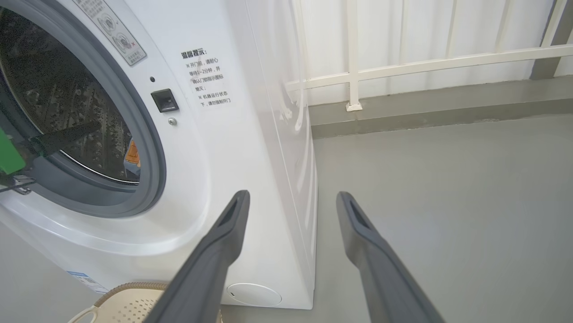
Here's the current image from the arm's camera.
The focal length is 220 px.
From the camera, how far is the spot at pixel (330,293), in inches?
Approx. 18.2 inches
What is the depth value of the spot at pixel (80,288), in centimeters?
Approx. 57.2 centimeters
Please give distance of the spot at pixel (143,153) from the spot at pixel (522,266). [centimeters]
Approx. 69.8 centimeters
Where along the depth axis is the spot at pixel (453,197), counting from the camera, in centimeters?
Approx. 60.1 centimeters
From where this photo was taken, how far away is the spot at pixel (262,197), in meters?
Approx. 0.251 meters
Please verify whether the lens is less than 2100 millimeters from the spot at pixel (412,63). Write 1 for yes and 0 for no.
1
